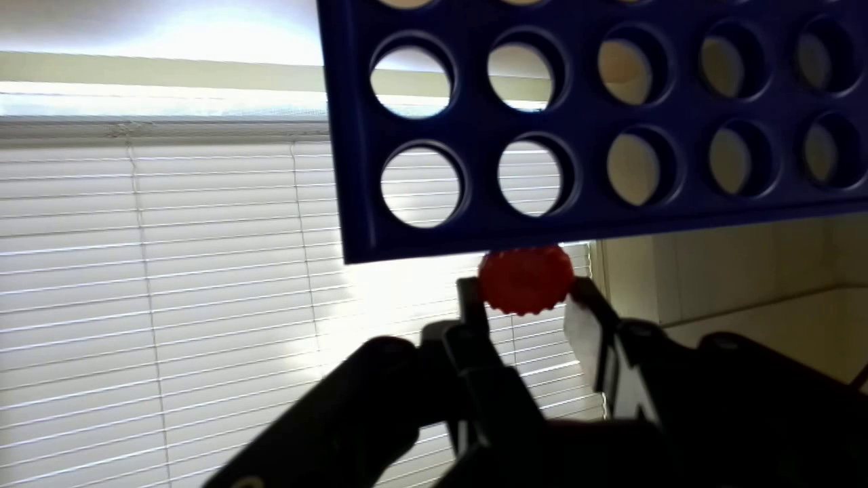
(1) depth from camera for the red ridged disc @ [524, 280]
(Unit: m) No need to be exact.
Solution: 0.16 meters.
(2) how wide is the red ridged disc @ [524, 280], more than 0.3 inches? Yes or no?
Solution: Yes.
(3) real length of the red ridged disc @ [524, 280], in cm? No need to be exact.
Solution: 3 centimeters.
